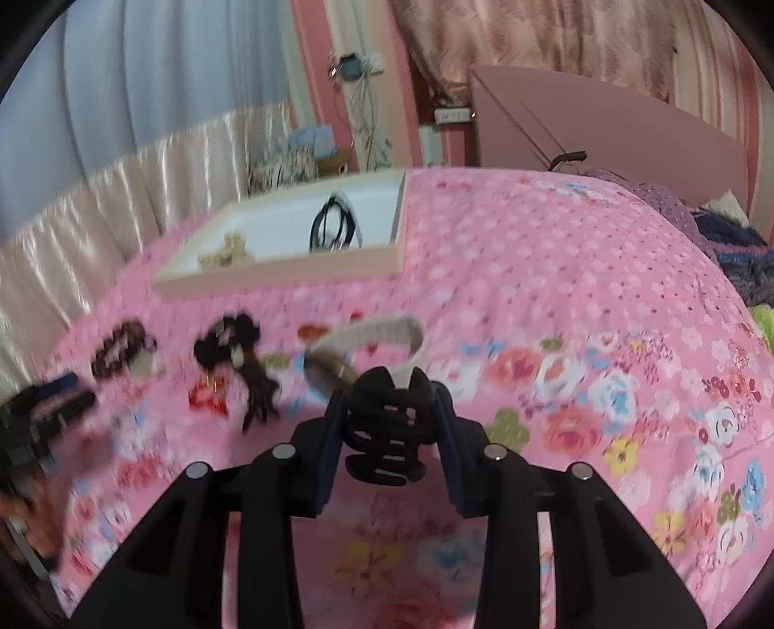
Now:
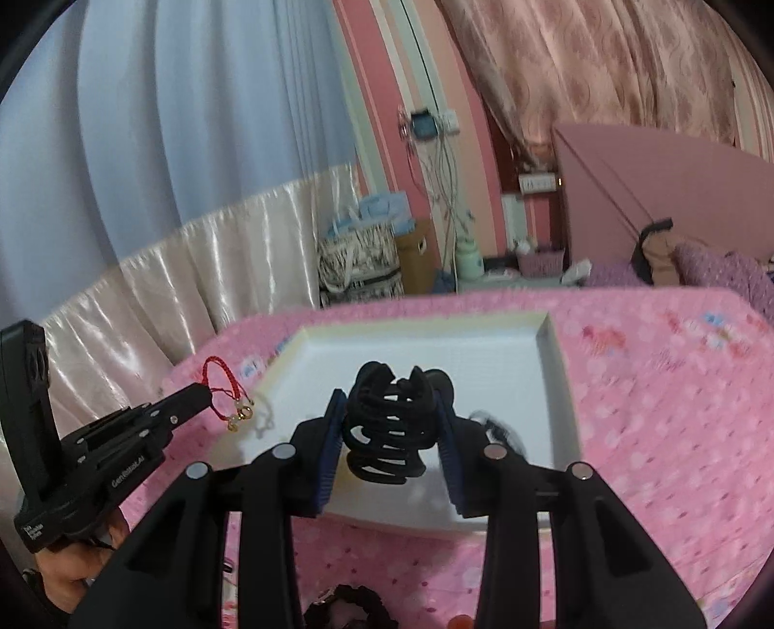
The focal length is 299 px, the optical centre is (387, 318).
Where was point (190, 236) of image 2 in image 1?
[144, 158]
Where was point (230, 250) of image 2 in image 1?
[176, 168]
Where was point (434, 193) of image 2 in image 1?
[356, 126]
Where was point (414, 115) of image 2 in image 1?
[342, 58]
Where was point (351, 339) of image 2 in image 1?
[264, 207]
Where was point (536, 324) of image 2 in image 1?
[398, 180]
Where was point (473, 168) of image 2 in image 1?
[393, 103]
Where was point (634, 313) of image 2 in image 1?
[488, 175]
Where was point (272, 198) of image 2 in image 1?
[211, 127]
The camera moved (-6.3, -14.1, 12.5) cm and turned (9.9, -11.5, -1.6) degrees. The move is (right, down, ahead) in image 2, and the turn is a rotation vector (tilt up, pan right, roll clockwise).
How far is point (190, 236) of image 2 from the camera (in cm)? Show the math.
Match in image 1: (144, 158)
Lens distortion: too large to triangulate
Depth by eye ≈ 49.7 cm
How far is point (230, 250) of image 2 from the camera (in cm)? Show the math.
Match in image 1: (176, 168)
Lens distortion: too large to triangulate
Depth by eye ≈ 59.1 cm
